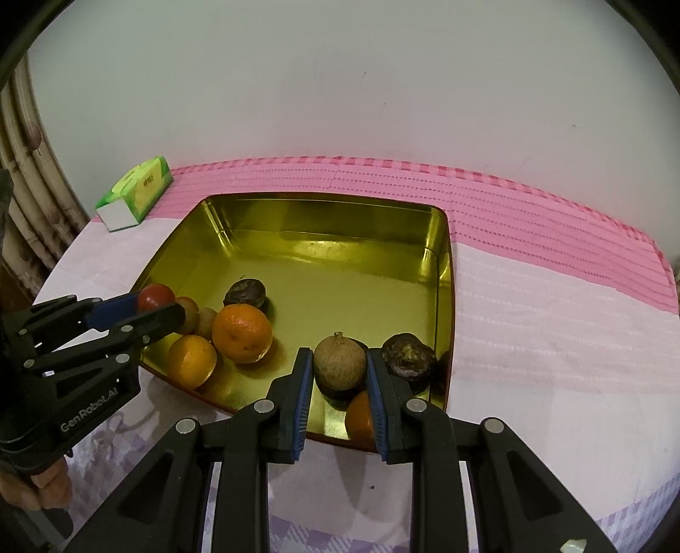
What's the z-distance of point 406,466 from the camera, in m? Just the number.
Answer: 0.126
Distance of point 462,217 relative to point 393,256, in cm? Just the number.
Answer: 10.1
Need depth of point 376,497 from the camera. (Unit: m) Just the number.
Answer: 0.116
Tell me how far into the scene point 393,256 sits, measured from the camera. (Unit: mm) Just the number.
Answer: 225
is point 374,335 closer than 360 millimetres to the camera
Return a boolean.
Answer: true
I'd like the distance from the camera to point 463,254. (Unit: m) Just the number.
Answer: 0.219
